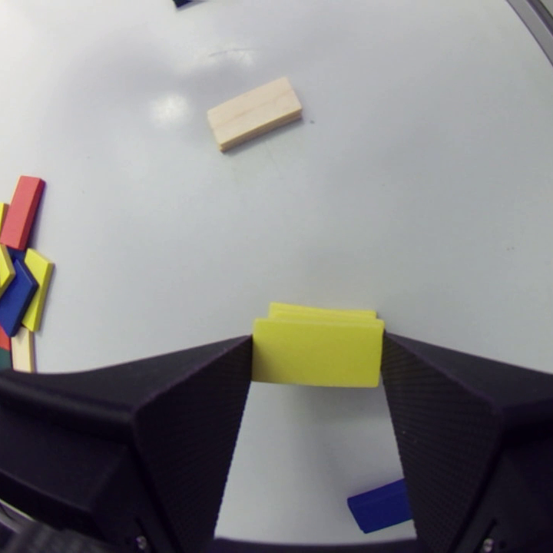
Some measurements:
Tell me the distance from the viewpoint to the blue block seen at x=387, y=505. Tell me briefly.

Somewhere near 127mm.

